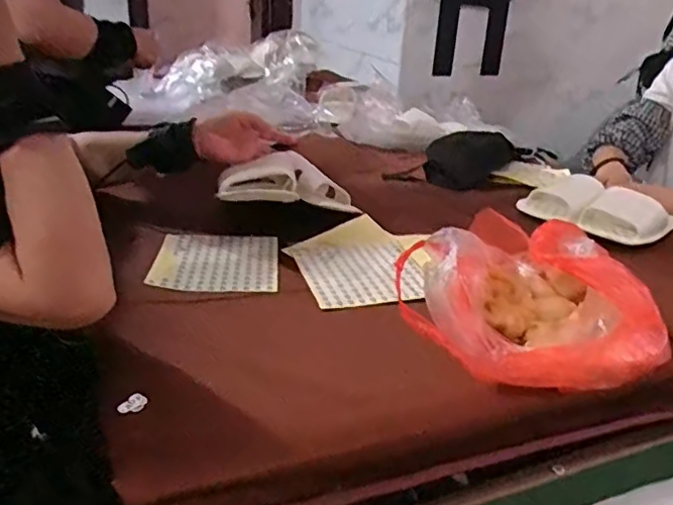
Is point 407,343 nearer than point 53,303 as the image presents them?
No

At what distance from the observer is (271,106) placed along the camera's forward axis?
4.201 feet

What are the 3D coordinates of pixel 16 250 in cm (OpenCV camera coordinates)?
(-26.1, -0.1, 49.9)

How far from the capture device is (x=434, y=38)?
2409 mm

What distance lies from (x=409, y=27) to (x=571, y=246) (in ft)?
6.602

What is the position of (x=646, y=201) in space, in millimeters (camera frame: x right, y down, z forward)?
(481, -79, 950)

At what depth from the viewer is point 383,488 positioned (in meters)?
0.527

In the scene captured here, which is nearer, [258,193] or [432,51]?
[258,193]

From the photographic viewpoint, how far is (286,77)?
1423 mm

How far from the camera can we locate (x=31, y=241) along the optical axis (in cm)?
49.9

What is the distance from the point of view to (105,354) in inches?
26.55

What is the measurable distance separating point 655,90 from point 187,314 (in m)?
1.148

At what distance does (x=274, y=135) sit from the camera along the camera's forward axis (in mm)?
911

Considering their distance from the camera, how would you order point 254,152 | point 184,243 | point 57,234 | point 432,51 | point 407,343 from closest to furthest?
point 57,234 → point 407,343 → point 184,243 → point 254,152 → point 432,51

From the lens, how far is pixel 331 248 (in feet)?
2.801

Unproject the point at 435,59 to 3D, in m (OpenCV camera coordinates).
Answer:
(0.398, -0.777, 2.458)

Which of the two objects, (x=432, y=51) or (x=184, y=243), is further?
(x=432, y=51)

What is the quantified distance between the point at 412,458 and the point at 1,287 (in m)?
0.393

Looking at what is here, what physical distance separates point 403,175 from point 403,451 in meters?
0.736

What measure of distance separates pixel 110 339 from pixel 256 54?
4.318ft

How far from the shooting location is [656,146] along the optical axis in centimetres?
134.2

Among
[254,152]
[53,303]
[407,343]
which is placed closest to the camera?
[53,303]

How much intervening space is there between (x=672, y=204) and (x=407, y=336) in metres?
0.636
